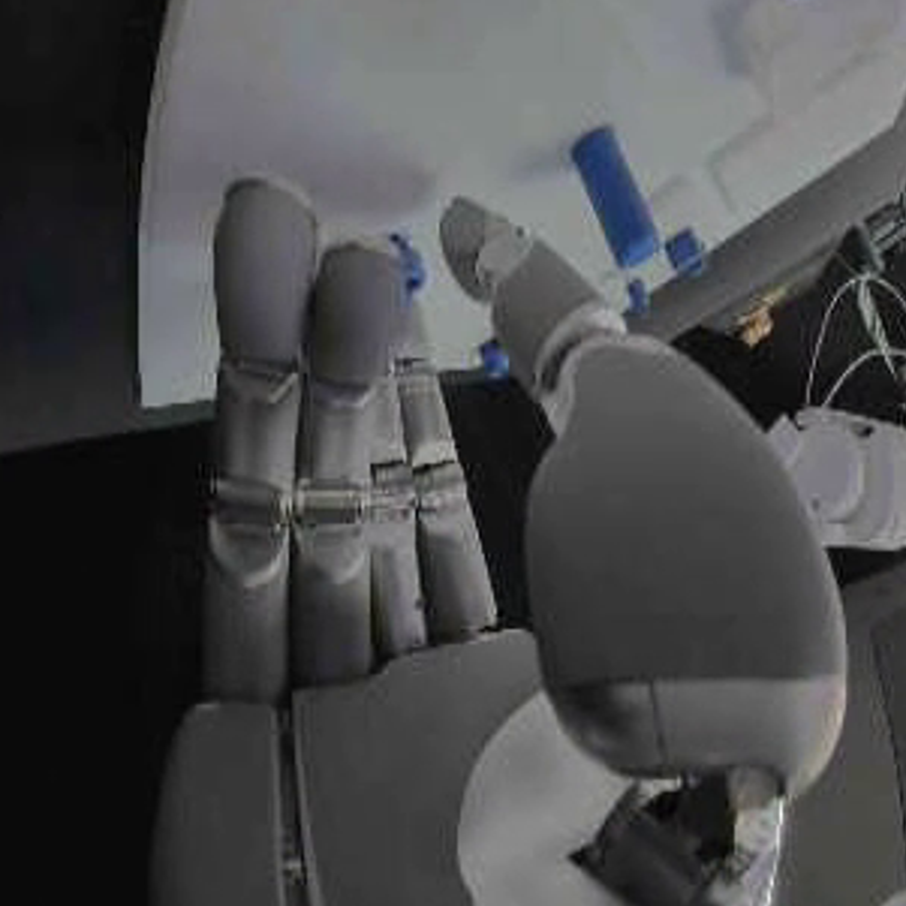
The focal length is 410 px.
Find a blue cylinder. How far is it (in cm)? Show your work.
Position in the image: (630, 236)
Opposite edges: (589, 134), (643, 262)
Span in pixels = sqrt((643 - 589)^2 + (262 - 134)^2) = 139 px
Physical span: about 4.0 cm
Depth = focal length * physical span / span in pixels = 410 * 4.0 / 139 = 11.8 cm
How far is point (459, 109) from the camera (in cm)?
10.7
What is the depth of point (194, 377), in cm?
16.1
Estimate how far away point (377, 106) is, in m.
0.096
